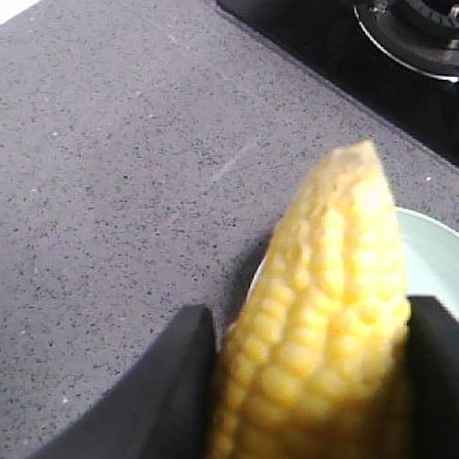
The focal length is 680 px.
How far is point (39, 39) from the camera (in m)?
0.579
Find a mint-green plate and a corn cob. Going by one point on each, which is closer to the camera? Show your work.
Mint-green plate: pixel (448, 270), depth ≈ 51.0 cm
Corn cob: pixel (308, 458), depth ≈ 9.9 cm
Compare the depths: 9.9 < 51.0
Closer to the camera: corn cob
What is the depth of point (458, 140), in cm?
59.5
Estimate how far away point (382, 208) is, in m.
0.107
